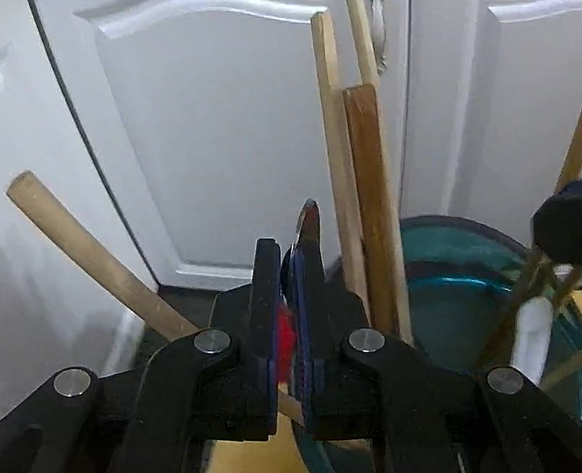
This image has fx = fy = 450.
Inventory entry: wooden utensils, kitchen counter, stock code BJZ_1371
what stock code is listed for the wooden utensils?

BJZ_1371

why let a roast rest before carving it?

Resting lets the juices settle back into the meat so less runs out when you cut it.

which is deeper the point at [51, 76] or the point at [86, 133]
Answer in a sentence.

Of the two, the point at [51, 76] and the point at [86, 133], the farther is the point at [86, 133].

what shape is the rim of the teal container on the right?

The rim is rounded.

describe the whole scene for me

Several wooden sticks or utensil handles stand and lean around a see-through teal container on the right. Black gripper parts cover the lower part of the view, and white panelled cabinet doors are behind everything.

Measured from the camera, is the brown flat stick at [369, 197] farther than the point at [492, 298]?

nope

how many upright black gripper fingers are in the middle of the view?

There are two upright black fingers.

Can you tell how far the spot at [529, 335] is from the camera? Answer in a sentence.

Looking through the camera, the spot at [529, 335] is about 129 mm away.

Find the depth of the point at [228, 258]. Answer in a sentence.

Looking through the camera, the point at [228, 258] is about 784 mm away.

